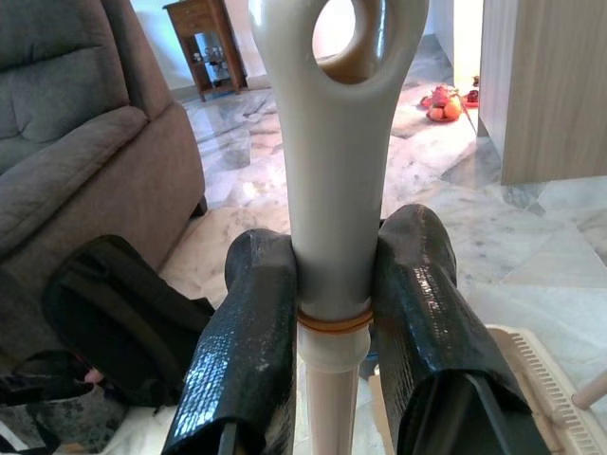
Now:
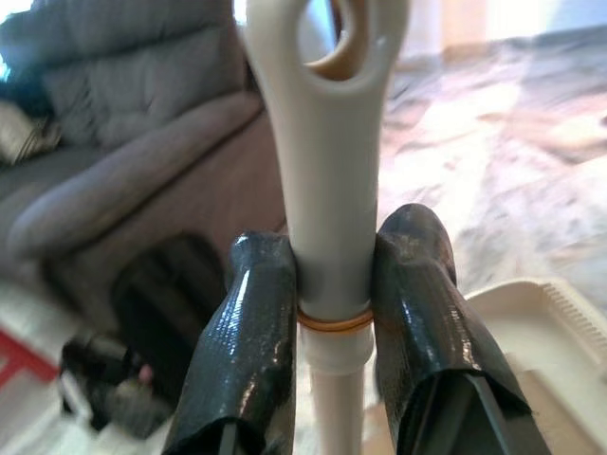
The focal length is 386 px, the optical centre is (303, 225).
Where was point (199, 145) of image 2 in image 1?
[101, 153]
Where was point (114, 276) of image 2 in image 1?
[40, 286]
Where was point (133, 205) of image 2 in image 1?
[48, 213]
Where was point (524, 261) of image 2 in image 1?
[389, 209]
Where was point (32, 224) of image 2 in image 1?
out of view
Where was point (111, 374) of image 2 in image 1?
[53, 390]
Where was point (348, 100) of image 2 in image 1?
moved
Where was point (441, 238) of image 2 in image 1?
on the gripper
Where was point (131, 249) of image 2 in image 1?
[53, 257]
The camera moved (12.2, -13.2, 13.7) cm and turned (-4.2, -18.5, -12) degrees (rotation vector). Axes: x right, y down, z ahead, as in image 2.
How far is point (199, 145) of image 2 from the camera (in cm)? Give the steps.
Same point in image 1: (101, 153)
Lens distortion: small
Corrected for the turn = (101, 153) rotated by (4.2, 18.5, 12) degrees = (258, 107)
Parallax in x = 258 - 199 = 59 px
Pixels from centre = 258 - 303 = -45 px
Depth = (focal length · move right - pixels from centre · move ahead) / parallax = (386 · 12.2 - (-45) · 13.7) / 59 = (4709.2 - (-616.5)) / 59 = 5325.7 / 59 = 90.3 cm
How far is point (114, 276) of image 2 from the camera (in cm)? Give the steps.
Same point in image 1: (40, 286)
Lens distortion: small
Corrected for the turn = (40, 286) rotated by (4.2, 18.5, 12) degrees = (191, 215)
Parallax in x = 191 - 114 = 77 px
Pixels from centre = 191 - 303 = -112 px
Depth = (focal length · move right - pixels from centre · move ahead) / parallax = (386 · 12.2 - (-112) · 13.7) / 77 = (4709.2 - (-1534.4)) / 77 = 6243.6 / 77 = 81.1 cm
